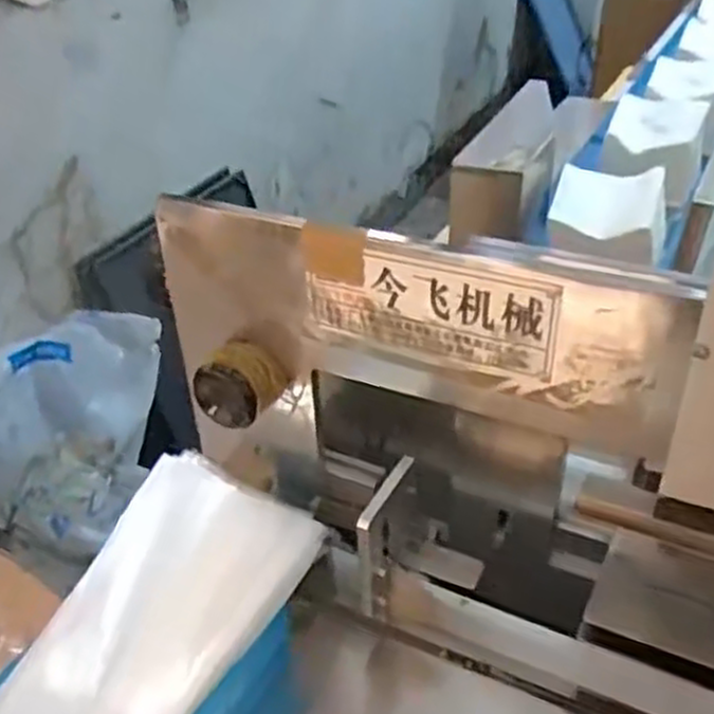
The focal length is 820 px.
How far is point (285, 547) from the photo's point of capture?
0.50 metres

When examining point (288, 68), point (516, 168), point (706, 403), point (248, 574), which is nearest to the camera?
point (706, 403)

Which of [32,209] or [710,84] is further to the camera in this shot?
[32,209]

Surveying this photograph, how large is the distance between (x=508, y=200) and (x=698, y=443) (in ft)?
1.88

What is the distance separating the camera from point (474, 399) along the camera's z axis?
2.108 feet

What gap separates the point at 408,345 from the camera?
479 mm

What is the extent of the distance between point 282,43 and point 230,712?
1.94 metres

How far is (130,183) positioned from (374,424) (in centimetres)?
109.8

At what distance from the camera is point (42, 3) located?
4.705ft

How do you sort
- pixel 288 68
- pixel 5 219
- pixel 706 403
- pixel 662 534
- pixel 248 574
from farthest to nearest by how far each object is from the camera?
1. pixel 288 68
2. pixel 5 219
3. pixel 248 574
4. pixel 662 534
5. pixel 706 403

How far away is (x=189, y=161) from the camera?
72.52 inches

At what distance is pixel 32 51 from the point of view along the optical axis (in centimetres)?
146.9

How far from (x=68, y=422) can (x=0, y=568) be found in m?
0.70

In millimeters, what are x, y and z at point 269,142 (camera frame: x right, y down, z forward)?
(-232, -559, 2174)

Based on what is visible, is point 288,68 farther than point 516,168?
Yes

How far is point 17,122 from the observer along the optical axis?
57.41 inches

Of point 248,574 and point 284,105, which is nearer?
point 248,574

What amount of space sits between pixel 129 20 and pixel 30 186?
0.39 metres

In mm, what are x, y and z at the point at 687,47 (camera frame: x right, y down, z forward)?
(598, -562, 1570)

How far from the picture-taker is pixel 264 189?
7.016 feet

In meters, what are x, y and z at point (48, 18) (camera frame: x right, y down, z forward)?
(-0.548, -0.598, 1.461)

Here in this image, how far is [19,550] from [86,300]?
0.55 metres

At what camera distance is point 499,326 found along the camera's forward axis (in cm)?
44.6
